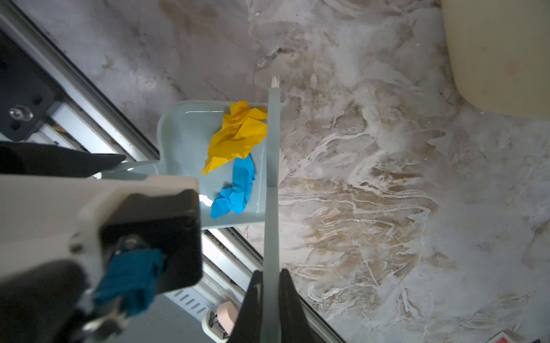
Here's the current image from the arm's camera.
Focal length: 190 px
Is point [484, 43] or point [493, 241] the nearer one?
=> Point [484, 43]
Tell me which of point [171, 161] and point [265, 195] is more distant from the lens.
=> Point [265, 195]
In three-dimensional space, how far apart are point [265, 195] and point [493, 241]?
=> 33.7cm
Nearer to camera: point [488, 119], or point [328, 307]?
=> Point [488, 119]
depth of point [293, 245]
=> 25.9cm
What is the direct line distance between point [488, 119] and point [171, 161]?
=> 34.2cm
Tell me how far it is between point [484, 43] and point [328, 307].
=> 34.3cm
